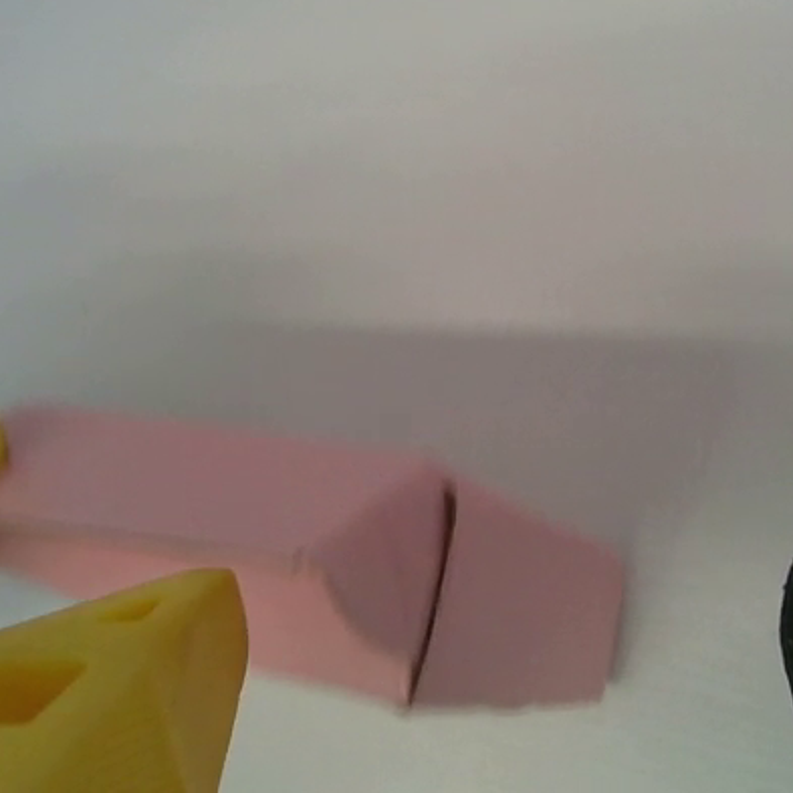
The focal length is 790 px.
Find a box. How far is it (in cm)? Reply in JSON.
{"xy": [267, 521], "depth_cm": 14.1}
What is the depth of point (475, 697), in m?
0.160
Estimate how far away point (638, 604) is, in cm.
23.0
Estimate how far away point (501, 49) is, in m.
0.338
